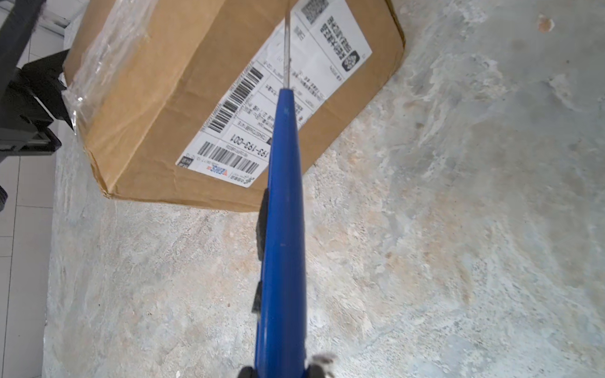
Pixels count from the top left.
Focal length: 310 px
Which one is closer to the lens, the blue utility knife @ (282, 219) or the box @ (230, 48), in this image? Answer in a sentence.
It looks like the blue utility knife is nearer.

what depth is pixel (245, 35) at
Tell me briefly.
Somewhere near 16 cm.

I'd like the distance from the camera to pixel (40, 202). Tell me briefly.
Roughly 63 cm from the viewpoint.

What is the depth value of pixel (525, 1)? Tell me briefly.
Estimated at 22 cm.

Depth to pixel (165, 255), please. Tell me briefly.
Maybe 39 cm.

Find the distance between pixel (223, 299) and the camera. Tell me briefly.
33 cm or so.

The box @ (230, 48) is how far from pixel (245, 35)? Tell me briefly.
Somewhere around 1 cm.

Find the distance between pixel (509, 10) and the blue utility knife @ (282, 219). Tell me briefly.
Around 22 cm, point to point.

